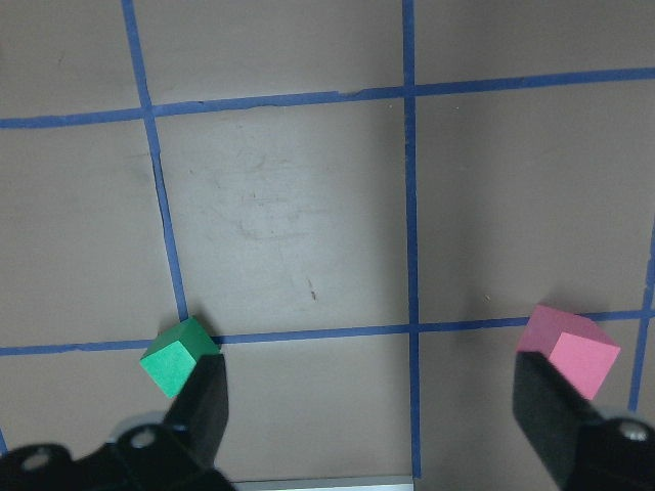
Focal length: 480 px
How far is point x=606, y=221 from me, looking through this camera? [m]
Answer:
0.458 metres
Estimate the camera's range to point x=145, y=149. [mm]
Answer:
442 millimetres
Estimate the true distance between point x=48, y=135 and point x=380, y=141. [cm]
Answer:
30.5 centimetres
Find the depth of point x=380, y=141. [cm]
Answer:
43.8 centimetres
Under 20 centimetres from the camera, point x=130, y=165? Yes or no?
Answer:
no
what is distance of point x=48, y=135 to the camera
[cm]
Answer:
43.9 centimetres
